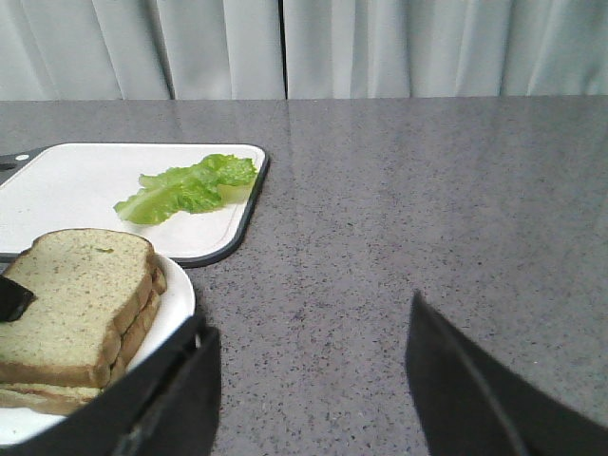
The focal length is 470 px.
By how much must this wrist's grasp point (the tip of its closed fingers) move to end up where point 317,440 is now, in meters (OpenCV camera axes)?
(0.007, 0.102, 0.166)

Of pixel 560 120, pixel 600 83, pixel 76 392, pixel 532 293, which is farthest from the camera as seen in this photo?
pixel 600 83

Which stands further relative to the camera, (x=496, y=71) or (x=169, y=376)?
(x=496, y=71)

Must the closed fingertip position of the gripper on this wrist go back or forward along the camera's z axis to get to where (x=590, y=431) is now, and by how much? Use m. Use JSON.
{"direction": "back", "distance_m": 0.053}

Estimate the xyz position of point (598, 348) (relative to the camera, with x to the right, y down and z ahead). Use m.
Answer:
(0.207, 0.091, 0.329)

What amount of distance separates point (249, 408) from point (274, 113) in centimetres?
50.7

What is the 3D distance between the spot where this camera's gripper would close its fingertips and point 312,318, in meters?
0.253

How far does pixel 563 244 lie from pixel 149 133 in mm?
543

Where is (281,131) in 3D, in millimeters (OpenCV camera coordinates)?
(-28, -122, 665)

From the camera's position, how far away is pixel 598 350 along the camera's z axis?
32.8 centimetres

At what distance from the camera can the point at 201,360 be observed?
100 millimetres

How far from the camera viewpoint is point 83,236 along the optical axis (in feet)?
1.270

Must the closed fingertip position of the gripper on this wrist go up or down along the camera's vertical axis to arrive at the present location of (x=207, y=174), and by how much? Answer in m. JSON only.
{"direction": "up", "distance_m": 0.077}

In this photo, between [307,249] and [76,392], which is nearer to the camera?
[76,392]

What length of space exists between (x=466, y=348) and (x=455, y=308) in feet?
0.966

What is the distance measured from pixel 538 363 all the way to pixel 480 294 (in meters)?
0.070

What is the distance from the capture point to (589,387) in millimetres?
304

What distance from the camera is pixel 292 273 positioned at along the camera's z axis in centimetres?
41.1

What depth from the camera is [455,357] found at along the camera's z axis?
87mm

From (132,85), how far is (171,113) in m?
0.102

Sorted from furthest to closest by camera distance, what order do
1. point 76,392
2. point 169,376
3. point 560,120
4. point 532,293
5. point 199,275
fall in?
point 560,120, point 199,275, point 532,293, point 76,392, point 169,376

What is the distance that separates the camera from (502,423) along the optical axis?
0.067 m

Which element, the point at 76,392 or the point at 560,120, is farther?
the point at 560,120

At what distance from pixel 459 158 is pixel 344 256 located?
240 mm

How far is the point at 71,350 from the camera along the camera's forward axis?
30.1 cm

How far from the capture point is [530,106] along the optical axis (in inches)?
27.33

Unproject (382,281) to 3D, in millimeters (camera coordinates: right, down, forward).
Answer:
(69, 55, 396)
